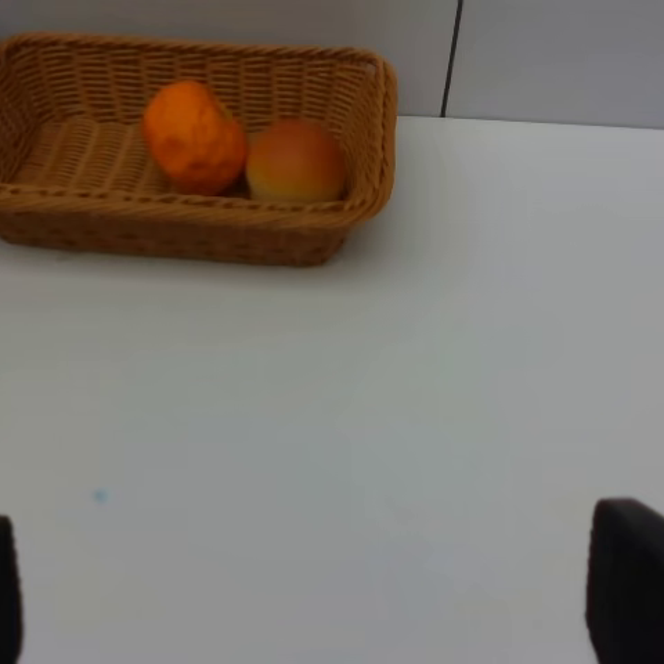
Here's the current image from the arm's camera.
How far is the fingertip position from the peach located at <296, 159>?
The fingertips are 39.6 centimeters from the peach located at <296, 159>.

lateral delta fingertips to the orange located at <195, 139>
My estimate is 5.0 centimeters to the left.

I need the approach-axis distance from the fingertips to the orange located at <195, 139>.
That'd be 40.9 centimeters.

